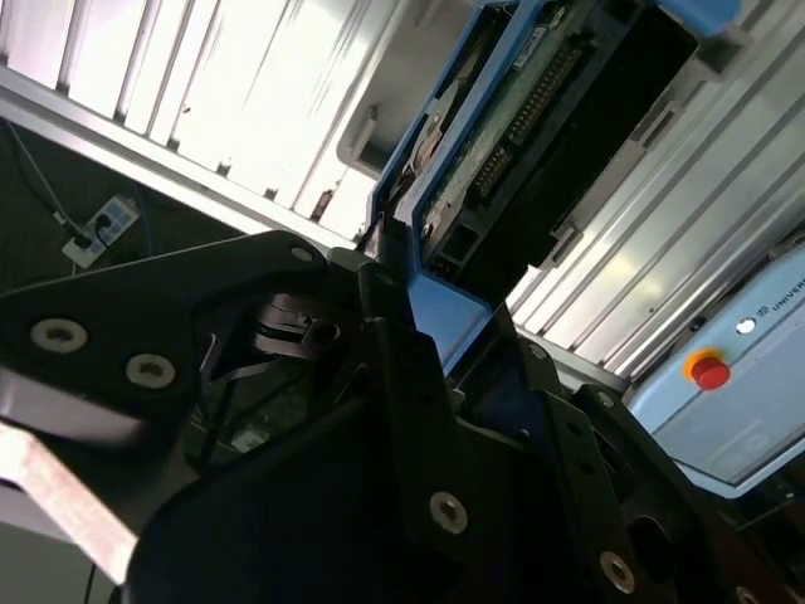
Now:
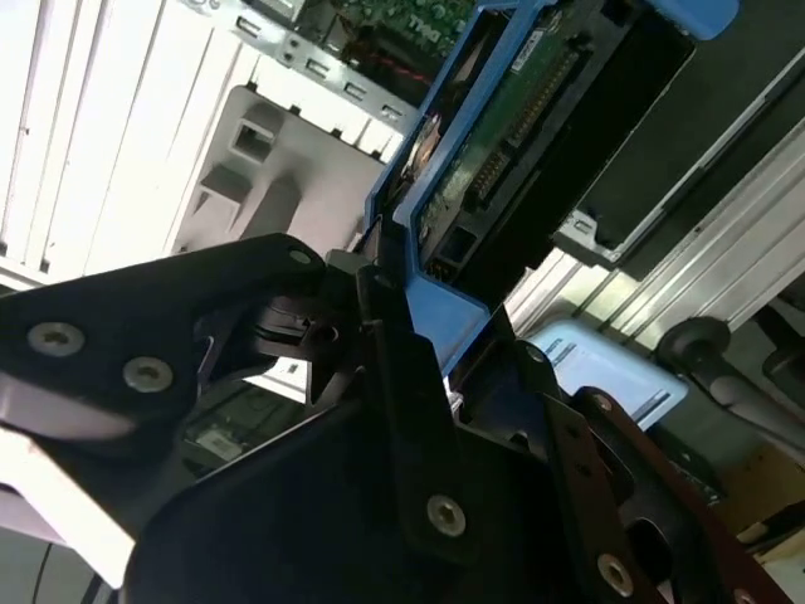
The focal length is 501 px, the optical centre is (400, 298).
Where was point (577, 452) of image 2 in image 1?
on the gripper
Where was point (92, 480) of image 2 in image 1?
on the gripper
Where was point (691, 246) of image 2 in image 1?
out of view
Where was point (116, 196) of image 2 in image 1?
[291, 29]
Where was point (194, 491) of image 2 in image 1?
on the gripper
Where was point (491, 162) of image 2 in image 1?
moved
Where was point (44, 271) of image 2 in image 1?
[171, 150]
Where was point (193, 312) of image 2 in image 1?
on the gripper
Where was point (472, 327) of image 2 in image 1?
moved
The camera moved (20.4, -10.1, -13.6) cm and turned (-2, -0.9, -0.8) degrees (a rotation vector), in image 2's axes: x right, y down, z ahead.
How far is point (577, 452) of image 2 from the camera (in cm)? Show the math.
Same point in image 1: it moves with the camera, so can't triangulate
Depth: about 9.1 cm
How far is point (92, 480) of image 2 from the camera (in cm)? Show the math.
Same point in image 1: it moves with the camera, so can't triangulate
Depth: about 6.4 cm
